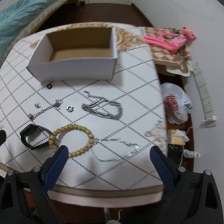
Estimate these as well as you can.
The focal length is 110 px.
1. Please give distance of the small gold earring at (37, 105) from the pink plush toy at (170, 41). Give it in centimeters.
Roughly 89.2 centimeters.
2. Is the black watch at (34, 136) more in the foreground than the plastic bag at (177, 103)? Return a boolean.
True
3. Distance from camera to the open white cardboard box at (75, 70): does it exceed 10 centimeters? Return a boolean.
True
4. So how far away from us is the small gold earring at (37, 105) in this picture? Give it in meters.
Roughly 0.197 meters.
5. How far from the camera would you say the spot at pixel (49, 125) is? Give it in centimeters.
Roughly 19.0 centimeters.
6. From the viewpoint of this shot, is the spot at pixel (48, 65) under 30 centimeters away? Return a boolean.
True
